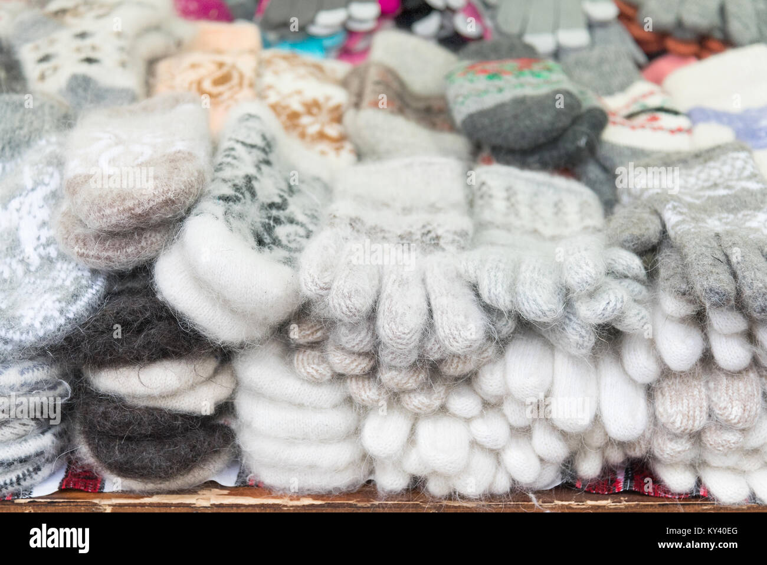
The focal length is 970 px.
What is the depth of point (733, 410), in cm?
73.5
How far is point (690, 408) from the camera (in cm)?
74.5
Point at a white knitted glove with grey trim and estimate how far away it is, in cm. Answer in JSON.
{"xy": [398, 257], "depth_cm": 77.2}
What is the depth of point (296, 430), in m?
0.78
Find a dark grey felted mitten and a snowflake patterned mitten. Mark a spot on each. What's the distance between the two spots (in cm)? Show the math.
Dark grey felted mitten: at (131, 329), depth ≈ 75.2 cm
Snowflake patterned mitten: at (245, 231), depth ≈ 75.7 cm
Difference in the image plane ≈ 11.5 cm
Depth difference = 75.7 - 75.2 = 0.5 cm
Distance = √(difference in the image plane² + depth difference²) = √(11.5² + 0.5²) = 11.5 cm
